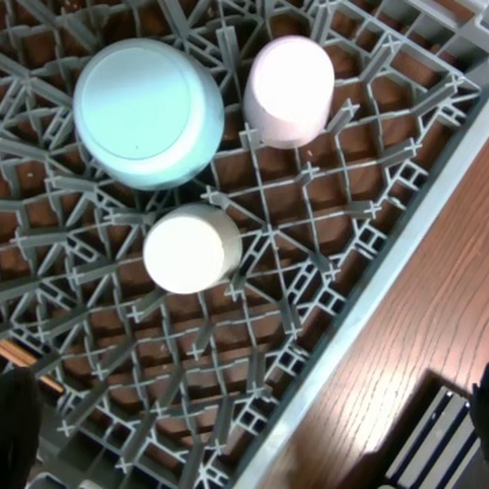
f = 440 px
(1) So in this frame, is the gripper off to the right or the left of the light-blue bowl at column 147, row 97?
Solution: right
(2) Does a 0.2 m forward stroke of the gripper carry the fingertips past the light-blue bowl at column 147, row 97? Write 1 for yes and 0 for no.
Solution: 0
